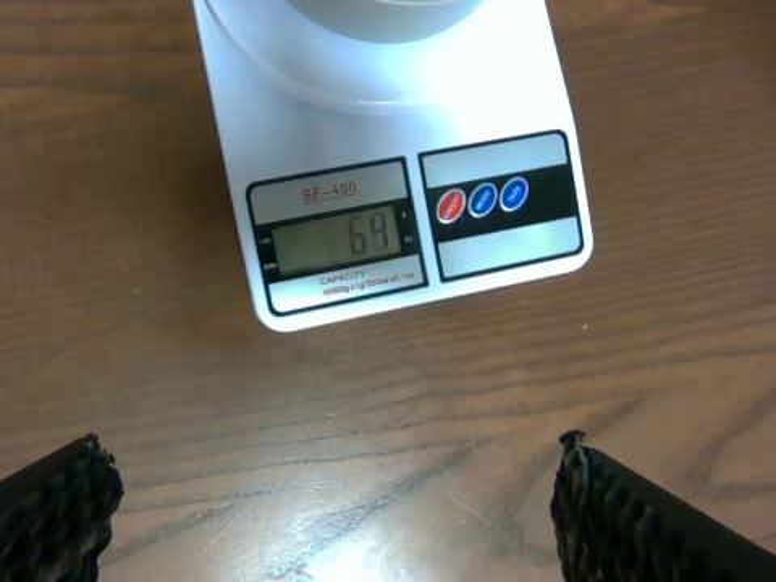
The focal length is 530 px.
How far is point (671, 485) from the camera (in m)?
0.24
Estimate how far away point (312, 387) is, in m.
0.23
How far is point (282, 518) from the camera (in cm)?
22.2
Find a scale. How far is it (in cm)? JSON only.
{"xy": [383, 138], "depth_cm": 21.8}
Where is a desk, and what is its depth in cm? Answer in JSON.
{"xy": [12, 193], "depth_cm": 22.1}
